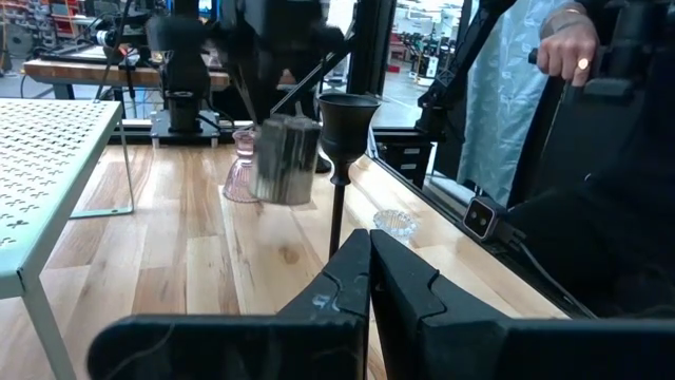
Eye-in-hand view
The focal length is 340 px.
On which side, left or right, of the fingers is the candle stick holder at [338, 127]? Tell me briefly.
I'd say left.
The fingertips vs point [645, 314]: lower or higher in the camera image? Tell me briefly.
The fingertips are higher in the camera image.
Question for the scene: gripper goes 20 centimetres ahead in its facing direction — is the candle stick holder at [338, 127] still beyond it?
no
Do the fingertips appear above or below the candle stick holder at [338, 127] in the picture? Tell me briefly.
In the picture, the fingertips are below the candle stick holder at [338, 127].
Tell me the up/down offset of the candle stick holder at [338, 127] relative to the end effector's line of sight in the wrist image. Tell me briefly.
Jog 2.9 centimetres up.
